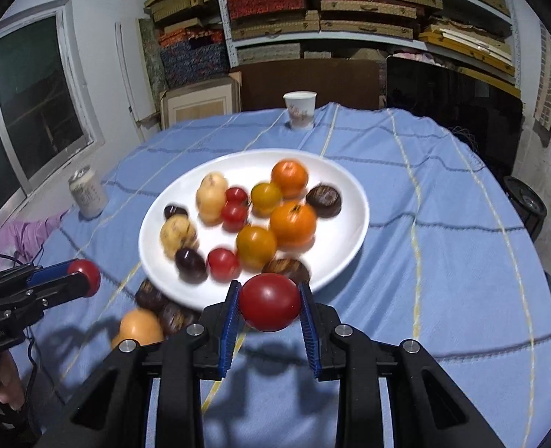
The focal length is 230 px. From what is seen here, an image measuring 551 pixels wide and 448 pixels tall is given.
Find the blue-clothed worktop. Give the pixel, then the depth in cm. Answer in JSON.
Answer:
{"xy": [436, 244], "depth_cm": 21.2}

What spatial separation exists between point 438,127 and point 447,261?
472mm

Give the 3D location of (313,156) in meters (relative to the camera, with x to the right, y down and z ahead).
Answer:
(0.053, -0.095, 0.309)

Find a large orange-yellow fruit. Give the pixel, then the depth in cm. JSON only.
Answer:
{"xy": [141, 327], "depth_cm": 14.5}

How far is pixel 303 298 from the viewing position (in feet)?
0.347

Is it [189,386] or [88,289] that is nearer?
[189,386]

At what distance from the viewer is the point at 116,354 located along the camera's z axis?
56 millimetres

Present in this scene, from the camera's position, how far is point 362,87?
3.477 feet

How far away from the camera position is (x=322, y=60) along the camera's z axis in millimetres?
1034

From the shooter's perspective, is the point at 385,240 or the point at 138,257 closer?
the point at 385,240

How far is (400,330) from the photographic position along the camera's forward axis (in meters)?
0.153

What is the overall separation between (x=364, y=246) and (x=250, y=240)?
12.0 centimetres

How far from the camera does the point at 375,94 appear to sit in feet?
3.471

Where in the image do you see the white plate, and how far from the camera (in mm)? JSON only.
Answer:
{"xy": [347, 251], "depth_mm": 189}

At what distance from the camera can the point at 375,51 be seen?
3.148 feet

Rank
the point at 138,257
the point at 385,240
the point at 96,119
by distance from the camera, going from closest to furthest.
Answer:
1. the point at 385,240
2. the point at 138,257
3. the point at 96,119

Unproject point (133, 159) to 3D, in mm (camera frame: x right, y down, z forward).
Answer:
(-370, -173, 500)

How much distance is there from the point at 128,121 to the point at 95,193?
1.294 meters

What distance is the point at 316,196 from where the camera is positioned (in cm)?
25.3

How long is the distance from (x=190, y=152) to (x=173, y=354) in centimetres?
49.5

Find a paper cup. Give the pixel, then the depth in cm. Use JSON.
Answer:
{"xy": [301, 110], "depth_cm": 46.3}
